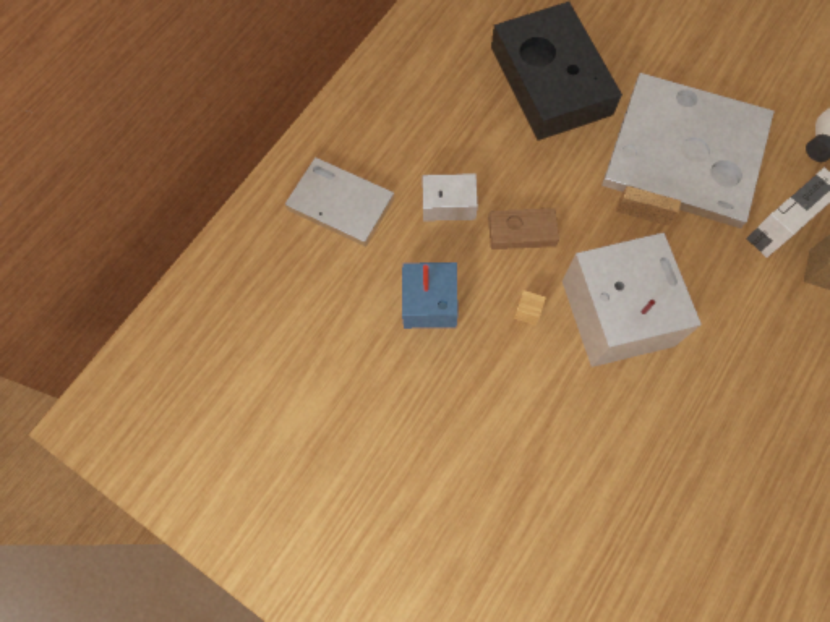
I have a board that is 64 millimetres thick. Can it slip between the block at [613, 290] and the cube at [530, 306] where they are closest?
no
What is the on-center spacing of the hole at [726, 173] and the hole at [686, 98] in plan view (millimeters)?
111
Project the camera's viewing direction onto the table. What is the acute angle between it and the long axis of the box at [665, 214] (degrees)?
67
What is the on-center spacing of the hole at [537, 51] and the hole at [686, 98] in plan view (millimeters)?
191
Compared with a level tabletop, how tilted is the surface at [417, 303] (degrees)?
0
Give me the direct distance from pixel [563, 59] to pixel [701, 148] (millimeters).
198
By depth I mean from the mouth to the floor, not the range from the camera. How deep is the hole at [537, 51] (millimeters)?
16
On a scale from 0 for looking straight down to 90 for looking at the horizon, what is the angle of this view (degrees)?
19
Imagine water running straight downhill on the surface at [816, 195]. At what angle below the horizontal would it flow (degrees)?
0
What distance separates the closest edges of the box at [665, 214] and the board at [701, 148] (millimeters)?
9
